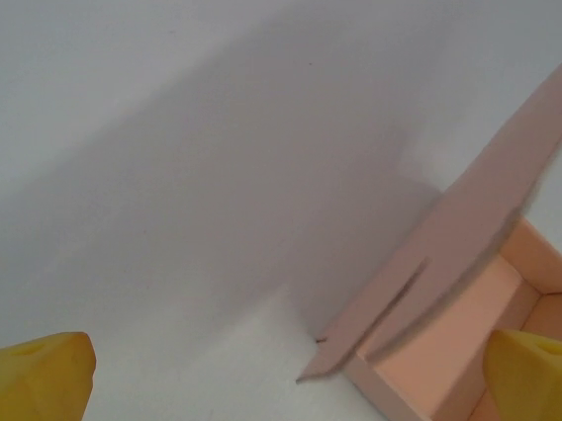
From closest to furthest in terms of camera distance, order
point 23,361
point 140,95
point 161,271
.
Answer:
point 23,361, point 161,271, point 140,95

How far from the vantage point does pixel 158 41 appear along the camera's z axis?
281 millimetres

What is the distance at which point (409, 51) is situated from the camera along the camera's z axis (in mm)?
342

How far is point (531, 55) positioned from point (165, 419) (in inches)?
17.42

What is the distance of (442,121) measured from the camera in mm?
323

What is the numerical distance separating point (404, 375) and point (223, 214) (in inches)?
5.85

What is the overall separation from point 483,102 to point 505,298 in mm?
174

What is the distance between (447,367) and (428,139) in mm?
170

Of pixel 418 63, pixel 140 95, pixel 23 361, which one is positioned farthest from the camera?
pixel 418 63

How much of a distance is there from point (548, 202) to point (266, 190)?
0.236 metres

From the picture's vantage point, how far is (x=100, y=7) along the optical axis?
27.9 centimetres

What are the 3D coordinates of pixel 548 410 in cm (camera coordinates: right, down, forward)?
(5.0, 3.8, 7.4)

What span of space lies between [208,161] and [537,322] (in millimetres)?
242

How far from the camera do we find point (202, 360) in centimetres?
21.4

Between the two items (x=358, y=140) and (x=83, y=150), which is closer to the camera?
(x=83, y=150)

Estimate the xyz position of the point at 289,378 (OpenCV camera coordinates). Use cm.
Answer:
(0.5, 9.6, 22.2)

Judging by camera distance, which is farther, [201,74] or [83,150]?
[201,74]

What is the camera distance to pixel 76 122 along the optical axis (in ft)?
0.799

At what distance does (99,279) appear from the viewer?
21.5cm

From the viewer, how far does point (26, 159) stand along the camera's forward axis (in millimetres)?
227

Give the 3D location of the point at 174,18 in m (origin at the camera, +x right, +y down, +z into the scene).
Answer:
(-0.081, -0.147, 0.292)

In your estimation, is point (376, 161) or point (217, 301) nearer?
point (217, 301)

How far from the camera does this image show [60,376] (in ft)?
0.269
